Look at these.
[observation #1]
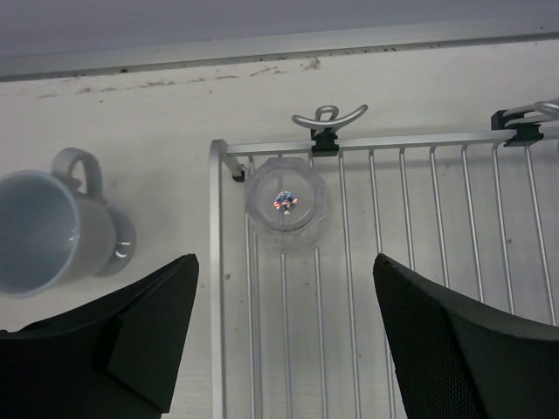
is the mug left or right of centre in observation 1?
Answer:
left
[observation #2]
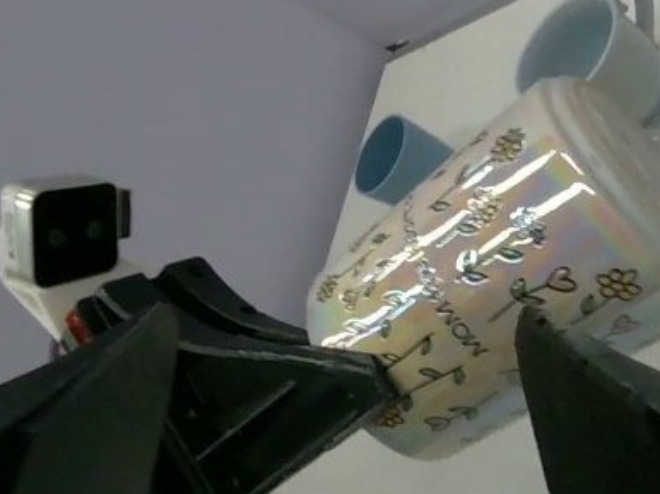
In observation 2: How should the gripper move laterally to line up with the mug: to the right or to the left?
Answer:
right
